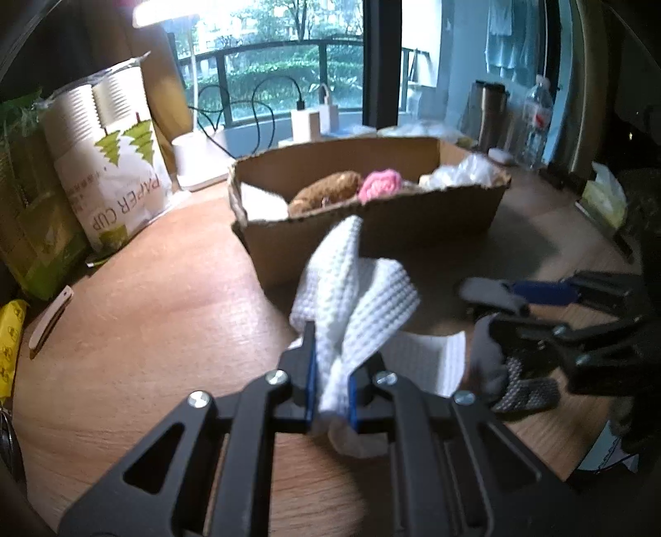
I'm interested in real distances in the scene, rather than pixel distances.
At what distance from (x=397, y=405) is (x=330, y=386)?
0.090ft

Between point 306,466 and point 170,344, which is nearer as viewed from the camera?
point 306,466

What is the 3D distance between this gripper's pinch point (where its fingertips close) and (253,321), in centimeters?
7.0

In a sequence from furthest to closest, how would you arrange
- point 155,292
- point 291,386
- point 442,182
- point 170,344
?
1. point 442,182
2. point 155,292
3. point 170,344
4. point 291,386

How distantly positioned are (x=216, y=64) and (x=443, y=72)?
6.032 ft

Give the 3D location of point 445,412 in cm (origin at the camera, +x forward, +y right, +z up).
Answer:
(6.4, 3.7, -4.6)

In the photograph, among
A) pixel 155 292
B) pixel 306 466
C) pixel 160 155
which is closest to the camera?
pixel 306 466

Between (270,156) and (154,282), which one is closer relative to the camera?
(154,282)

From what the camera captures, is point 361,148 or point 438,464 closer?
point 438,464

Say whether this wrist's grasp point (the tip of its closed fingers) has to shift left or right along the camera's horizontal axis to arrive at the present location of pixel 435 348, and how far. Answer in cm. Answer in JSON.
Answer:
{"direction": "right", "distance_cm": 6.2}

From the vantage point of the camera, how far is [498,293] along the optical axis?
0.480 ft

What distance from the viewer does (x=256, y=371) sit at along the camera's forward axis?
147 mm

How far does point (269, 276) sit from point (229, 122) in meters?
1.795

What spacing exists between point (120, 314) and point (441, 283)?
0.939ft

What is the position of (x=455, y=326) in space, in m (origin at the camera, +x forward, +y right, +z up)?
(0.166, 0.093, -0.044)

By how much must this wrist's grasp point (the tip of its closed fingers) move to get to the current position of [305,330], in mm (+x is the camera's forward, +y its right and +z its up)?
(-26, -9, 8)

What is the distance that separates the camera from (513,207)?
289 mm

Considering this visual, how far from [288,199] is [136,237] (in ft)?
0.666

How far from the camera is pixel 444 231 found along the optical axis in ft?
0.707

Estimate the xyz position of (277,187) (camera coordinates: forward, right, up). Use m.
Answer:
(0.260, -0.054, 0.085)

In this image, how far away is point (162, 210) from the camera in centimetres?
28.9

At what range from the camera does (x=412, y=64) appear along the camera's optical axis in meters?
1.643

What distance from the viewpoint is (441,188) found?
6.74 inches

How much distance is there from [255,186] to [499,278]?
25.9 cm

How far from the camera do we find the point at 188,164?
333 mm

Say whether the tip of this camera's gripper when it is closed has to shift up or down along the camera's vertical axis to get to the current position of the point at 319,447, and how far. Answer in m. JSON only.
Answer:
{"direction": "down", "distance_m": 0.064}

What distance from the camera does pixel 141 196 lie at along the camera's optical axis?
0.797 ft
